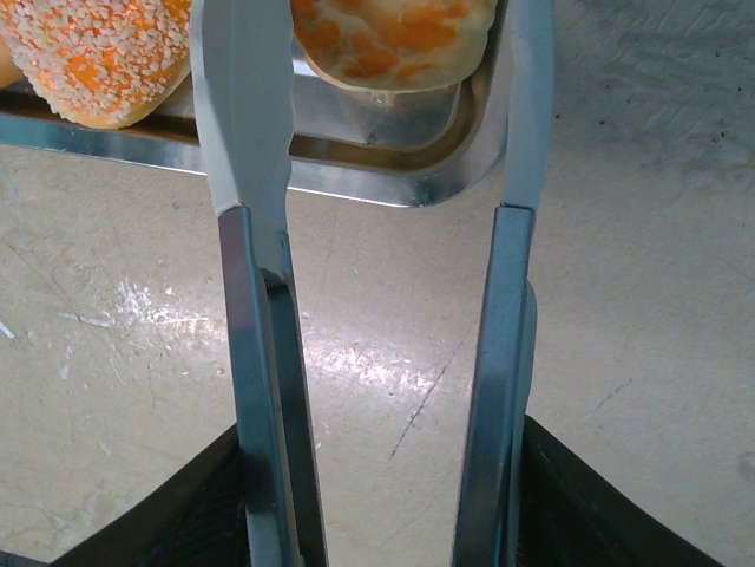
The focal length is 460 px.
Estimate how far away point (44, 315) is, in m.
0.215
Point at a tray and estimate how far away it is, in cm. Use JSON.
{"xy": [386, 148], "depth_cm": 17.4}
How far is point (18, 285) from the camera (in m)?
0.212
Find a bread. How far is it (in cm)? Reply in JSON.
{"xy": [362, 44], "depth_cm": 12.7}
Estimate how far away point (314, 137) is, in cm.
17.6
